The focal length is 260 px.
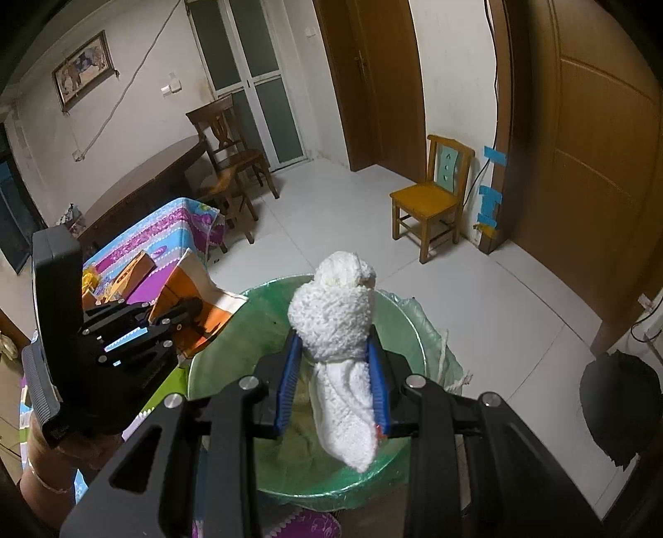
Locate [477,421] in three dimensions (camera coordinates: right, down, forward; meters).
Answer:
(0.045, 0.046, 0.061)

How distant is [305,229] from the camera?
1524 millimetres

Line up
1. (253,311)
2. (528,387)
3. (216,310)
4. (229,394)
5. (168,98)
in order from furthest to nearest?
(168,98) > (528,387) > (253,311) > (216,310) > (229,394)

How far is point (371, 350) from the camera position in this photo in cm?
10.3

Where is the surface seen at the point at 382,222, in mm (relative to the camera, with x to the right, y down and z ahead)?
(281, -300, 1424)

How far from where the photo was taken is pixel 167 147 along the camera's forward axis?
5.216 feet

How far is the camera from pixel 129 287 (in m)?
0.329

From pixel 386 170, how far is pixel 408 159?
31.2cm

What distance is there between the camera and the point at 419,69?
0.827 metres

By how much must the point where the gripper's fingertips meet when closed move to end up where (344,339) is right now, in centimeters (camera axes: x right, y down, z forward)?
(0.4, -0.8, -2.1)

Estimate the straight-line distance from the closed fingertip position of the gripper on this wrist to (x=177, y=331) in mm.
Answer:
129

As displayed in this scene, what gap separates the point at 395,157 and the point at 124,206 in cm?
174.1

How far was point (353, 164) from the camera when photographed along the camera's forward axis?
1920 millimetres

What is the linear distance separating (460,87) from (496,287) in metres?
0.878

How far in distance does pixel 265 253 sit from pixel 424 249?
2.885 feet

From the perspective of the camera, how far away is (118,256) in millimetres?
446

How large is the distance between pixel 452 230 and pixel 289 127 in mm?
1807

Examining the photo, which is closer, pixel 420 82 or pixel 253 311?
pixel 253 311

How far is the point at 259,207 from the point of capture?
1854 mm

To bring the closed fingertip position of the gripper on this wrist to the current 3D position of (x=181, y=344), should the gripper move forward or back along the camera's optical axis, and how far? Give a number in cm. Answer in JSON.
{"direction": "forward", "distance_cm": 3.8}

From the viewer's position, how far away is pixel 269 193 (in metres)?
1.991

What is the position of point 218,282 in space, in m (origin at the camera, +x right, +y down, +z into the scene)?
(-0.659, 0.045, 1.358)

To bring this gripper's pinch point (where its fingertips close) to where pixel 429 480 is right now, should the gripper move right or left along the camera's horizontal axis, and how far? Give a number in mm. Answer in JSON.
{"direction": "right", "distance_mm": 21}

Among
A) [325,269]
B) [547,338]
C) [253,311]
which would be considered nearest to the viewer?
[325,269]

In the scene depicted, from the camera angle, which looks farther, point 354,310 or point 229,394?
point 354,310

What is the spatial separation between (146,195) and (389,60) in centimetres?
152.8

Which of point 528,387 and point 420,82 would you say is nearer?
point 528,387
